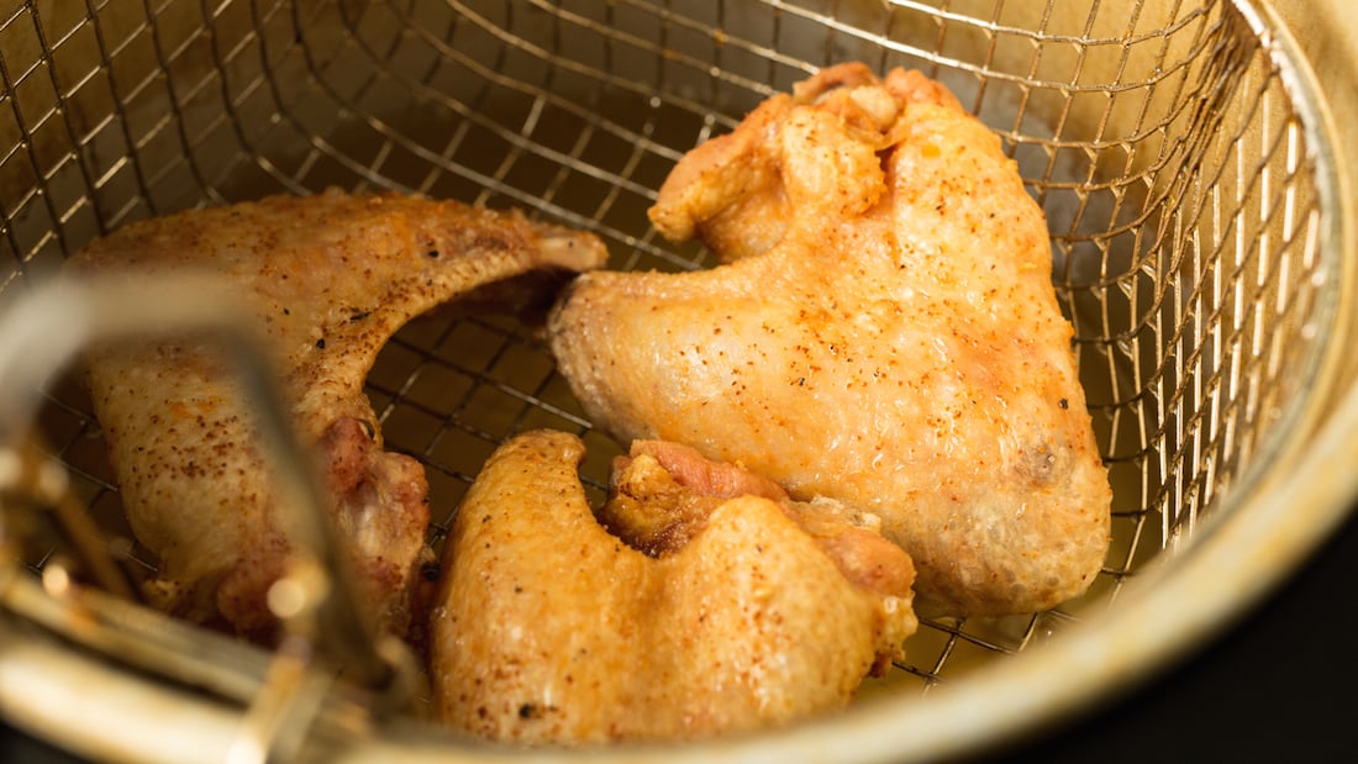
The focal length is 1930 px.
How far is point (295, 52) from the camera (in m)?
0.46
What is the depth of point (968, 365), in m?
0.34
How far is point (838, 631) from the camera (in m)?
0.30
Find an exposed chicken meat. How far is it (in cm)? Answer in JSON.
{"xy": [867, 337], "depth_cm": 34.8}
